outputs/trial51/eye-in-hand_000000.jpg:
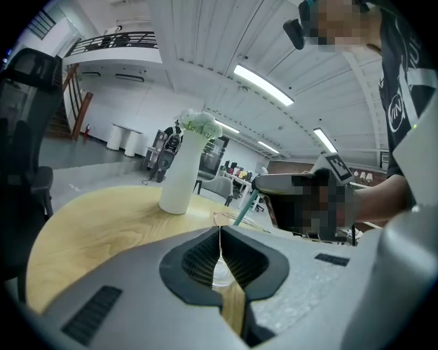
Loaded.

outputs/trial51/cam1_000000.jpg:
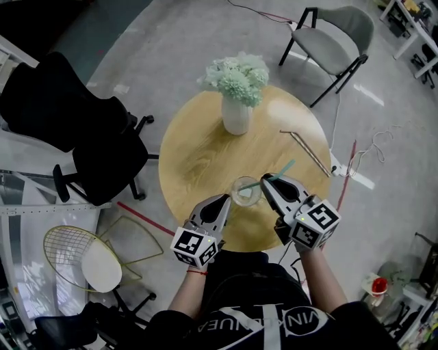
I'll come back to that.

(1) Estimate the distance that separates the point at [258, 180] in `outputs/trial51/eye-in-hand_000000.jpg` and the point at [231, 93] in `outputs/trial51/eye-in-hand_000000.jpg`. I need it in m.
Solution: 3.30
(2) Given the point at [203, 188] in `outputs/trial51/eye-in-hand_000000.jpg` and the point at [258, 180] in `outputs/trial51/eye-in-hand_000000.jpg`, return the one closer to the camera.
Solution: point at [258, 180] in `outputs/trial51/eye-in-hand_000000.jpg`
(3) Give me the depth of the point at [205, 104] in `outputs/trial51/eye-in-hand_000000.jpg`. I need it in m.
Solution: 3.60
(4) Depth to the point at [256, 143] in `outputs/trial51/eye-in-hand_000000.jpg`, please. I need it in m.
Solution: 4.67
